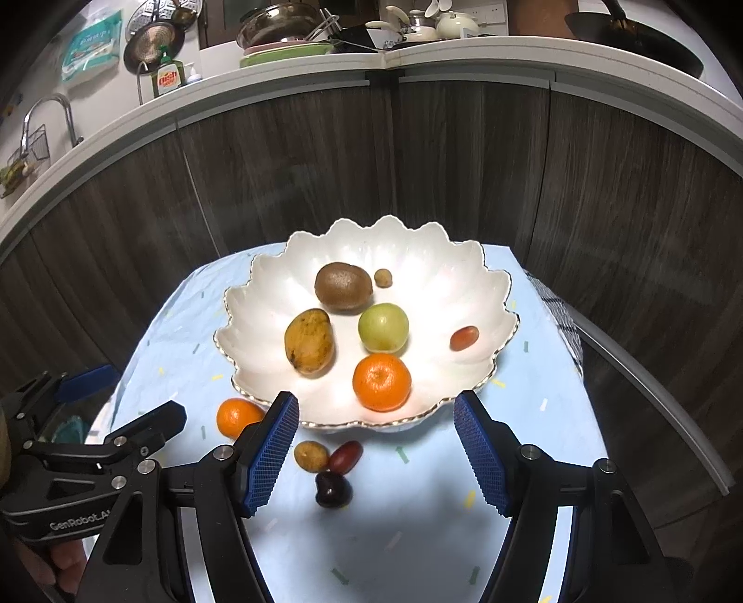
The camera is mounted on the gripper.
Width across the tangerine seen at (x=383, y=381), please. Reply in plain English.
Probably around 4.6 cm.
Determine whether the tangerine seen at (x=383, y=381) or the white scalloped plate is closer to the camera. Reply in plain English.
The tangerine is closer to the camera.
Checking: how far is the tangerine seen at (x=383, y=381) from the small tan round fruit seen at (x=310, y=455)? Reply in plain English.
About 8.0 cm.
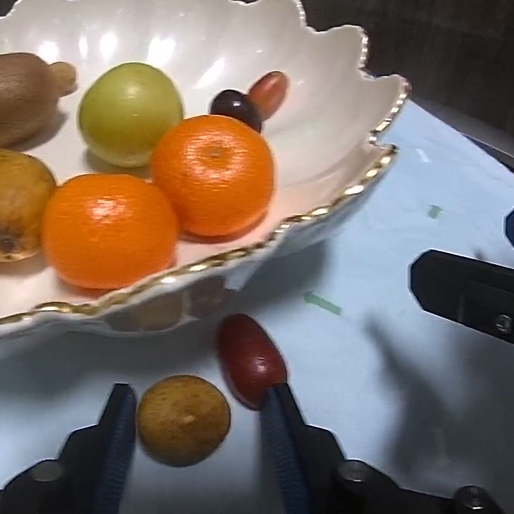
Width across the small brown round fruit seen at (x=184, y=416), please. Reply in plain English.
Probably around 2.6 cm.
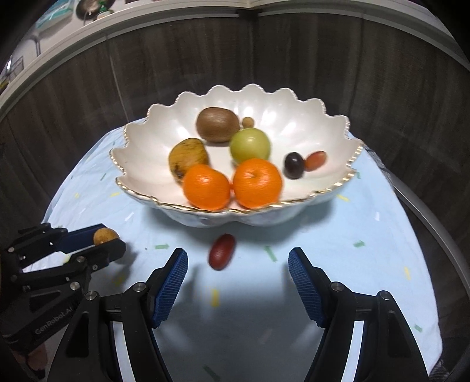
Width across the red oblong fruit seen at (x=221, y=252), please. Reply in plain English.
Probably around 1.8 cm.
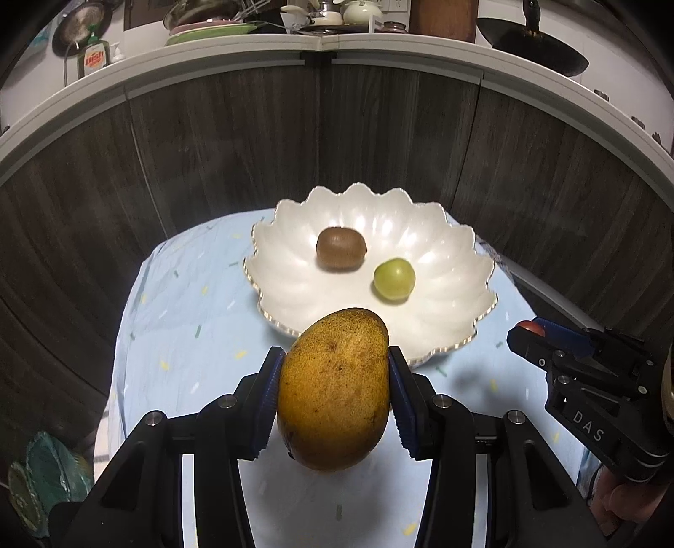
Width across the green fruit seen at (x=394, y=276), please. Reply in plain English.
Probably around 4.7 cm.
